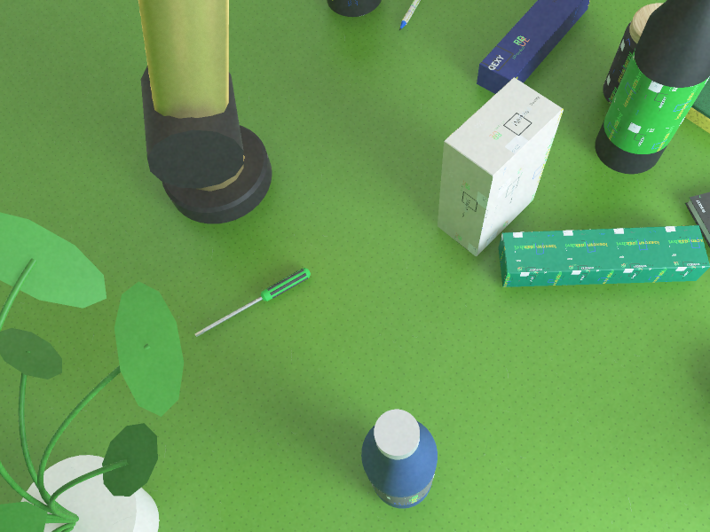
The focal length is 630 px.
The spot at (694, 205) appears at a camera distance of 703 mm.
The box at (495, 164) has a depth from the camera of 568 mm.
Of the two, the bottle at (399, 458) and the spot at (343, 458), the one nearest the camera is the bottle at (399, 458).
